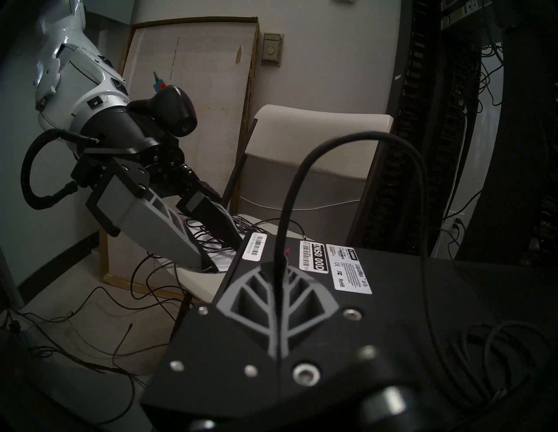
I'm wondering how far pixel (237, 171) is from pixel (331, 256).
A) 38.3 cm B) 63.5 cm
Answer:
B)
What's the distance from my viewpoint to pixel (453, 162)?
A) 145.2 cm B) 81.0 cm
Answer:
B)
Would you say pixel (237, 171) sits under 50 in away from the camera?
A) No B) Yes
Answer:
B)
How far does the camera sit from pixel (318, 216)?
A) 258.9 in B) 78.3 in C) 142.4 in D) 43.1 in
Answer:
D)
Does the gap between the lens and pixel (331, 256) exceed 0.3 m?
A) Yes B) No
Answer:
B)
